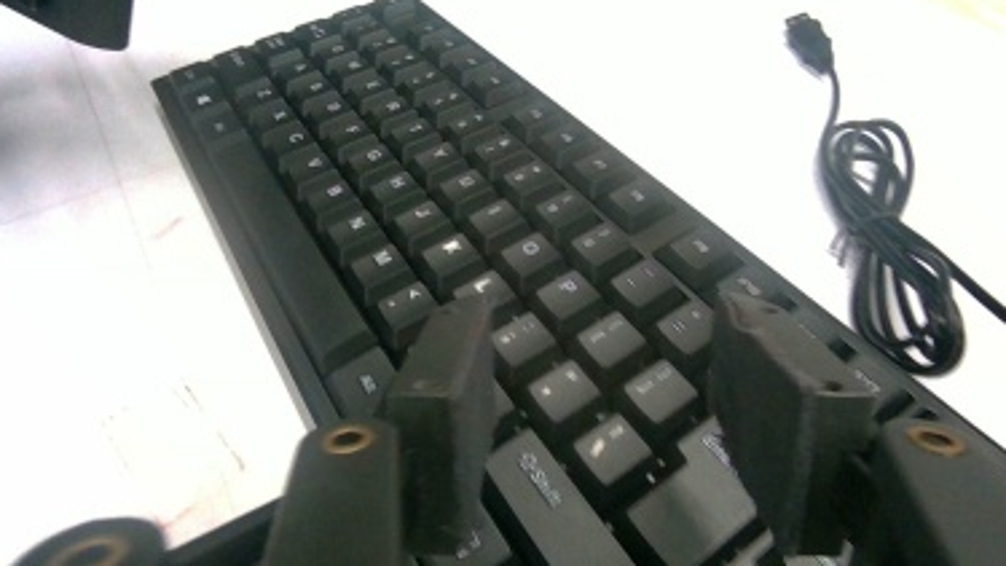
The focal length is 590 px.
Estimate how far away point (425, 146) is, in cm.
20.9
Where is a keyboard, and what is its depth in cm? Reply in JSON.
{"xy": [411, 189], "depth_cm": 19.2}
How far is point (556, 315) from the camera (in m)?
0.158
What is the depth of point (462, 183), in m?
0.193
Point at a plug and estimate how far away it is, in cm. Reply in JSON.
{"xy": [811, 44], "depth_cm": 27.5}
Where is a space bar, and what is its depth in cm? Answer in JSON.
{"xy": [333, 331], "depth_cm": 15.9}
